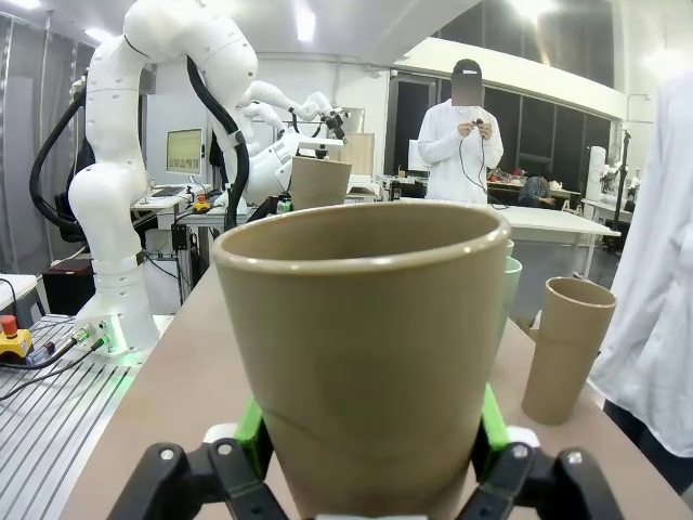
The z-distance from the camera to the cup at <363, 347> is 3 inches.
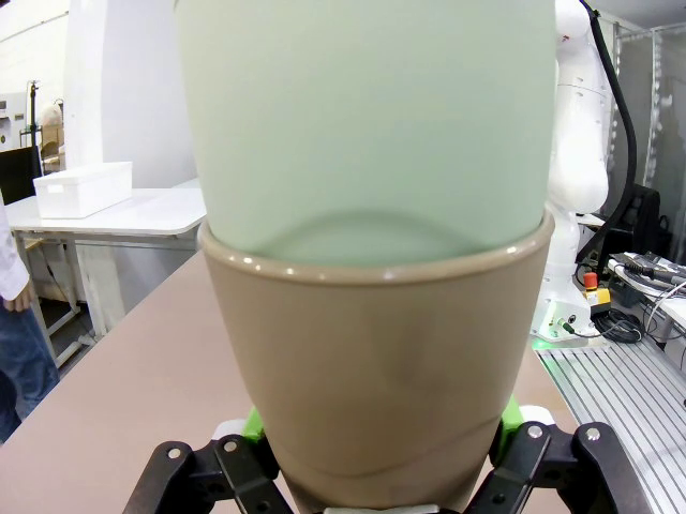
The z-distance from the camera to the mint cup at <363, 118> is 2 inches.
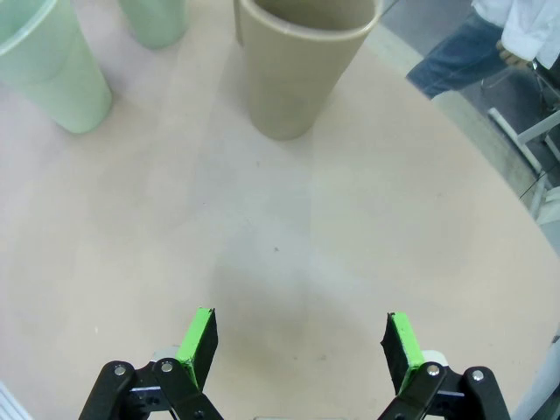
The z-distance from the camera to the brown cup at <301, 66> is 7 inches.
